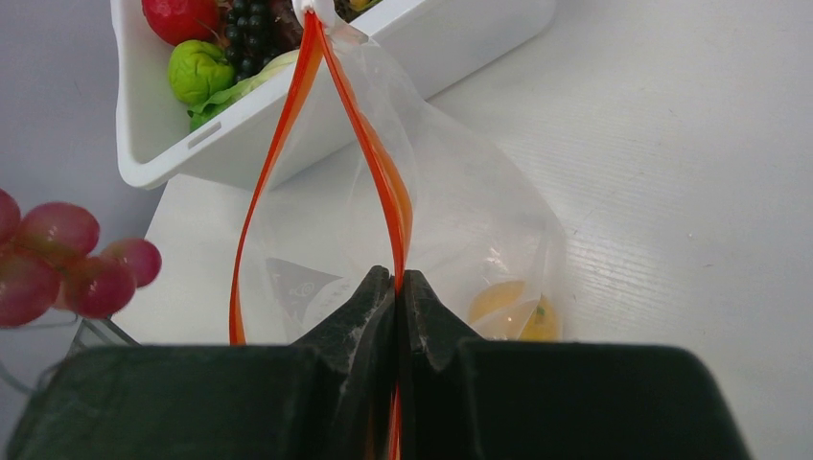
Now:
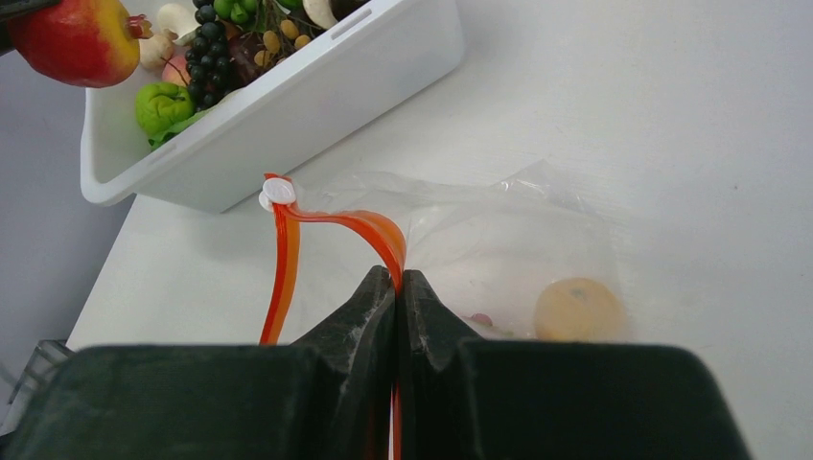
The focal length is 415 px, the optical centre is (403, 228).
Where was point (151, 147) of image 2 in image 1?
[191, 120]
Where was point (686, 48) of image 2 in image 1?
out of view
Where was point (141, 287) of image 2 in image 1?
[182, 266]
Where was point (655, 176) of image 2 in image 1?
[800, 177]
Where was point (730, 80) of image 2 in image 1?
out of view
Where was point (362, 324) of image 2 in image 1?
on the gripper
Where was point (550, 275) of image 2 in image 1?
[652, 290]
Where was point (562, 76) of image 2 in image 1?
[677, 44]
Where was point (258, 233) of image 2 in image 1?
[305, 216]
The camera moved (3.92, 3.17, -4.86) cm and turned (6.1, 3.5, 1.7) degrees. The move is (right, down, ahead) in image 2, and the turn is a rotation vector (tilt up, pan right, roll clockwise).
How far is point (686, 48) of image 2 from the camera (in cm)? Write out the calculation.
Same point in image 1: out of view, so can't triangulate
Depth by eye ≈ 36.3 cm
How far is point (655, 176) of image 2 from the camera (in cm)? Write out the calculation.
Same point in image 1: (800, 177)
Lens distortion: small
With the camera's turn undone = (800, 177) rotated by (-6.1, -3.5, -1.7) degrees = (750, 212)
Disparity in x = 750 − 655 = 95 px
Pixels from centre = 750 − 403 = 347 px
Depth = (focal length × move right − pixels from centre × move ahead) / disparity = (415 × 3.92 − 347 × (-4.86)) / 95 = (1626.8 − (-1686.42)) / 95 = 3313.22 / 95 = 34.9 cm
